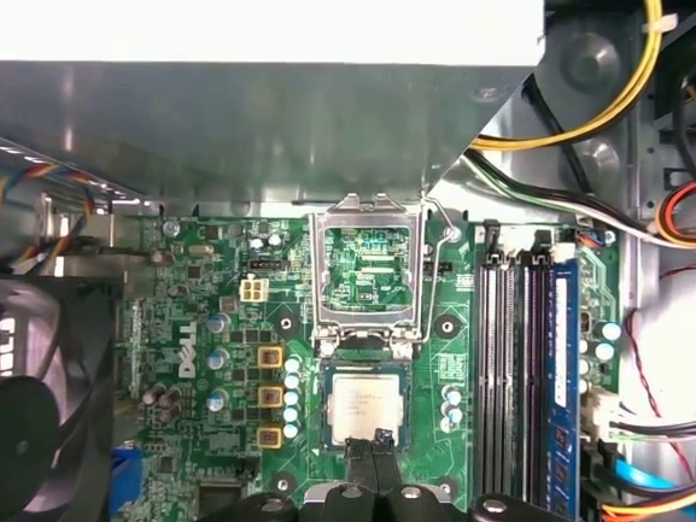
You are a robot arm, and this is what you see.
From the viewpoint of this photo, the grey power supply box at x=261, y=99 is 0.103 metres away.
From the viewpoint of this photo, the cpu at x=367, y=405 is 0.214 metres away.
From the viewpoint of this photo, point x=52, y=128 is 0.125 metres away.
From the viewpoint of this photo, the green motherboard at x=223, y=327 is 0.217 metres away.
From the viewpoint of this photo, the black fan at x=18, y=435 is 0.124 metres away.
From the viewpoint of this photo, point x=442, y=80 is 0.092 metres away.
